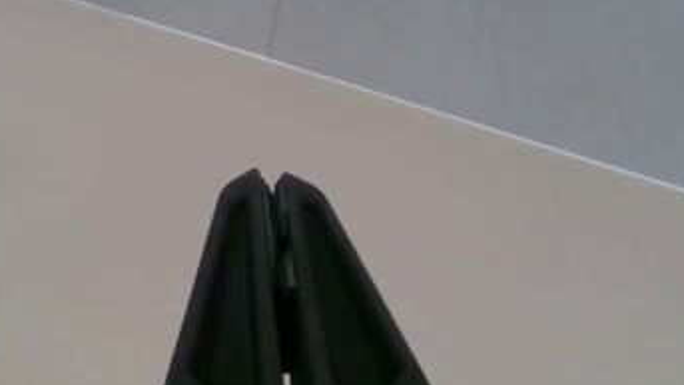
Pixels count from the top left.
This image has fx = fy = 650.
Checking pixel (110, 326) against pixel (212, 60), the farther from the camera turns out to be pixel (212, 60).
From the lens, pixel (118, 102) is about 0.605 m away.
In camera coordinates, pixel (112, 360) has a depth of 0.362 m.
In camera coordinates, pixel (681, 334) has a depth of 0.516 m.
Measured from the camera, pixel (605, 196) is 0.662 m away.
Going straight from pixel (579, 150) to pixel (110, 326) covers 0.564 m.
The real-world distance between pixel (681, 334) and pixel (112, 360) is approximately 0.407 m.
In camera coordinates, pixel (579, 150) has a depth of 0.763 m.
